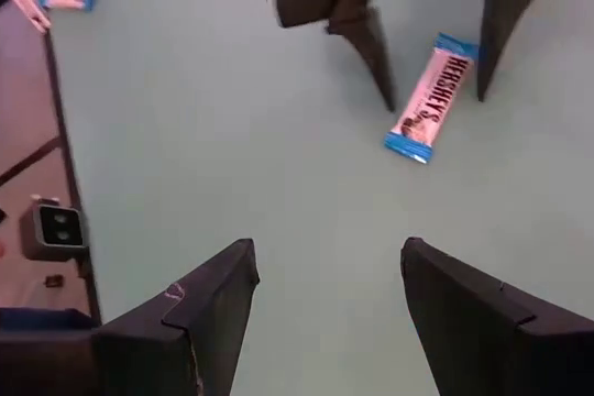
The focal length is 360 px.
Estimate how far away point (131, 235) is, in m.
0.344
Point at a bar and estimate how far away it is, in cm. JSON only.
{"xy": [428, 99], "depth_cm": 26.5}
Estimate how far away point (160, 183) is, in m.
0.344
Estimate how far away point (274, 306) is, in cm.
27.8
